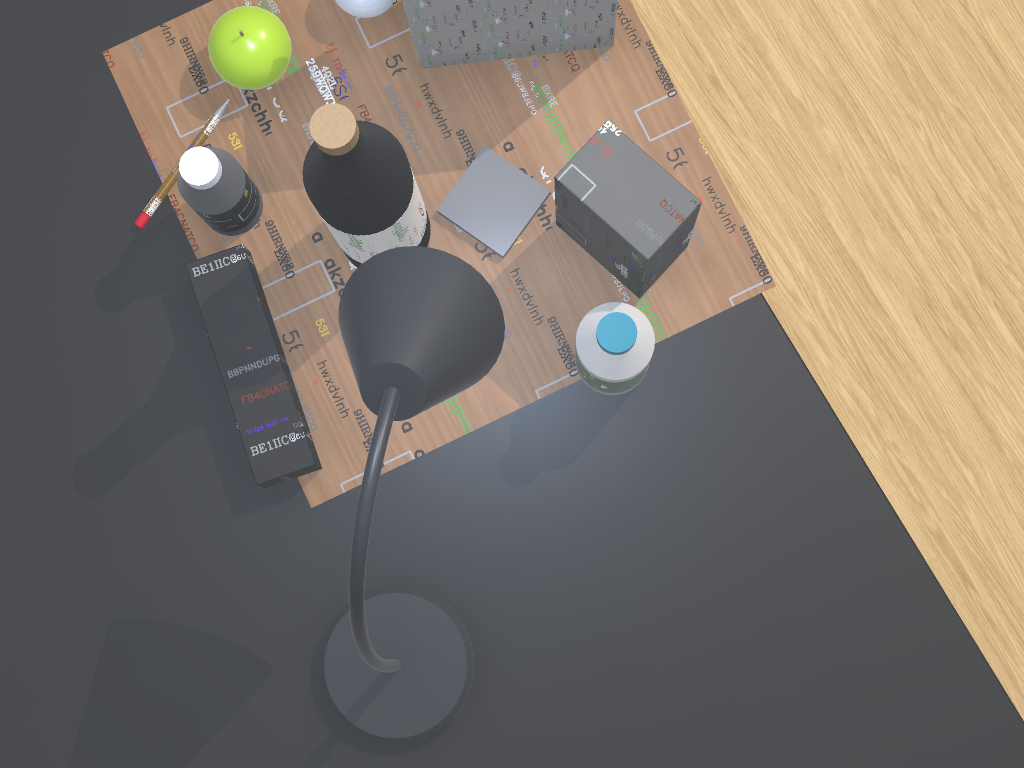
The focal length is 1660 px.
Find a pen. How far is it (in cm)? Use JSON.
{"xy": [172, 175], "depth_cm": 136.9}
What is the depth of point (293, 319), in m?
1.357
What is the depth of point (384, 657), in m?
1.301
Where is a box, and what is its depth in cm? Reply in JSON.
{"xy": [253, 366], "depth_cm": 131.6}
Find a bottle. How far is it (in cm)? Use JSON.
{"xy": [363, 185], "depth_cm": 114.1}
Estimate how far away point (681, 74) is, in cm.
215.9
